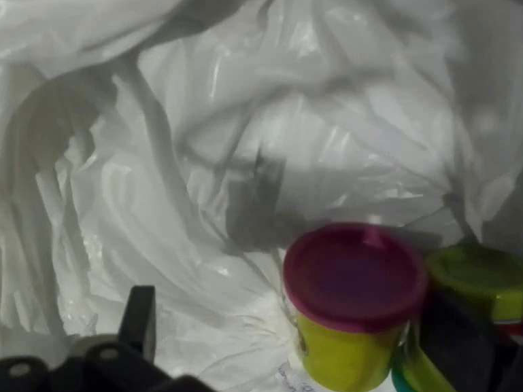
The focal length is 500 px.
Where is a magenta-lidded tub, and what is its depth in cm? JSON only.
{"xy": [352, 310], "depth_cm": 17.5}
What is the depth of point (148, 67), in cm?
18.2
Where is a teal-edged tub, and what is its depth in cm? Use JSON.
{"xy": [432, 389], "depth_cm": 18.7}
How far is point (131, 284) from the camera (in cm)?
23.7
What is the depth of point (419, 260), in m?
0.188
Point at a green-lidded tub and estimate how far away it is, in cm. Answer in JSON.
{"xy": [494, 281], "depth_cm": 17.6}
